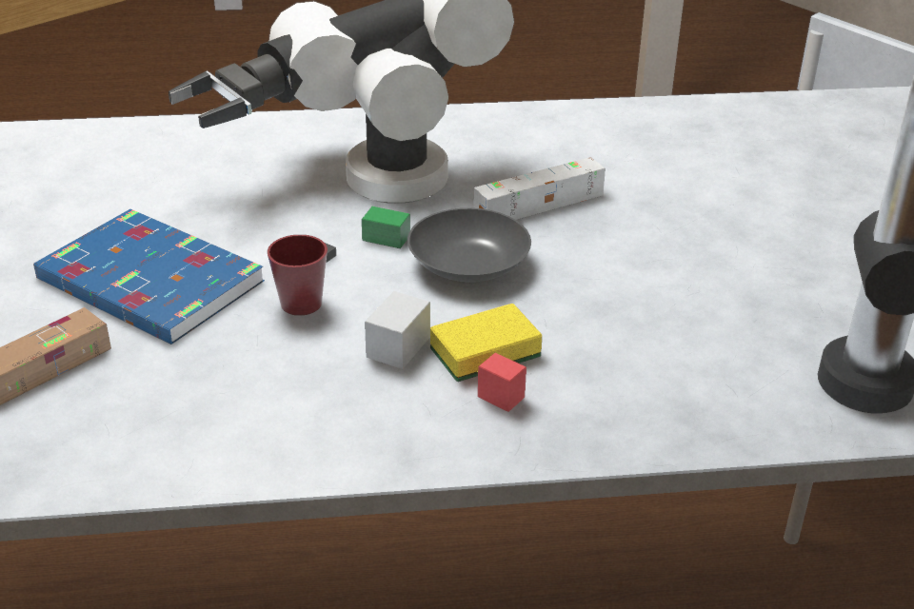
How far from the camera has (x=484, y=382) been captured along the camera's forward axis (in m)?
1.309

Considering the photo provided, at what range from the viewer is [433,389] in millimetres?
1339

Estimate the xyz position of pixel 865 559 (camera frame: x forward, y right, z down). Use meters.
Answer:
(2.323, 0.783, 0.489)

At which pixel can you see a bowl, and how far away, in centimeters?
(468, 244), 157.2 centimeters

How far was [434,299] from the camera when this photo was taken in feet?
4.849

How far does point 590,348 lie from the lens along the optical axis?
140.2cm

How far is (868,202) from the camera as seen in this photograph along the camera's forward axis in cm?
167.9

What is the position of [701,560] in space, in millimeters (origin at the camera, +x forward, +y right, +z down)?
(2316, 466, 489)

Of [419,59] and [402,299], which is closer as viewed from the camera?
[402,299]

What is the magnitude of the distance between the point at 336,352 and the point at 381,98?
14.53 inches

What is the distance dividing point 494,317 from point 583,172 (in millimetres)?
341

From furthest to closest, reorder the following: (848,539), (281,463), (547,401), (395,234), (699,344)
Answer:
(848,539), (395,234), (699,344), (547,401), (281,463)

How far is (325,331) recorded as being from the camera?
142.2cm

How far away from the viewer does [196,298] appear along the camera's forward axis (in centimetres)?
143.6

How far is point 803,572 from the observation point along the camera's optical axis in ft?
7.531

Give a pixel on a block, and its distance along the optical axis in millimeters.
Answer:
(502, 382), 1291 millimeters

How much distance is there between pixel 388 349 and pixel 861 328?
1.676ft

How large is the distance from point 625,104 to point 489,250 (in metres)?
0.488

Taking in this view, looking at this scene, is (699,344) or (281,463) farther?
(699,344)
